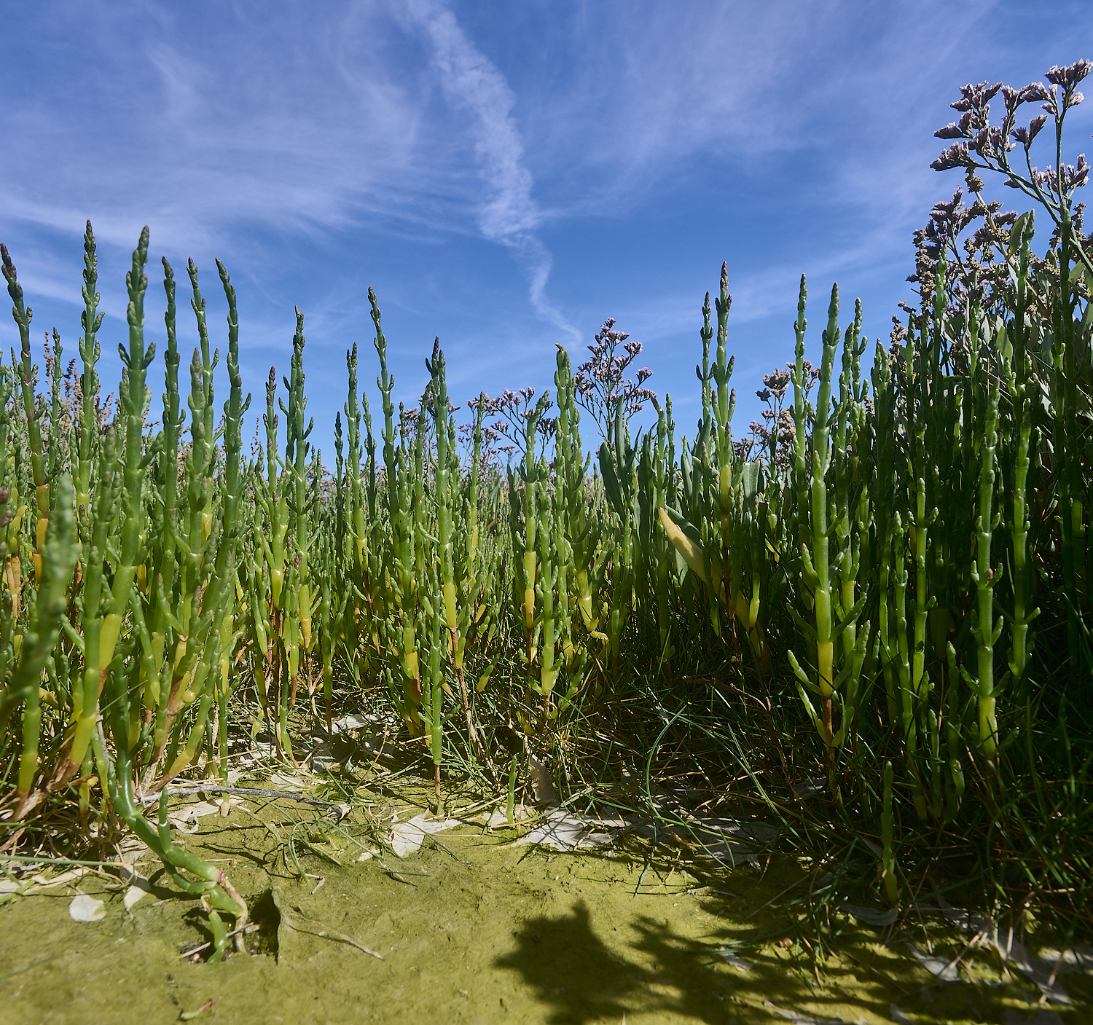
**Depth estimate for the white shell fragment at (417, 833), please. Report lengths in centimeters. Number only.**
32.8

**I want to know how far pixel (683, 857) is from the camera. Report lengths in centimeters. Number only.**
30.6

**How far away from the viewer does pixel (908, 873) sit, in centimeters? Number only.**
27.5

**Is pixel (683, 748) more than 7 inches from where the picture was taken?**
yes

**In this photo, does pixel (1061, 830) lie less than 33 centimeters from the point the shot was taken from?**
yes

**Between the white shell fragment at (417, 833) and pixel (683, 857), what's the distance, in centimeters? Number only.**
10.5

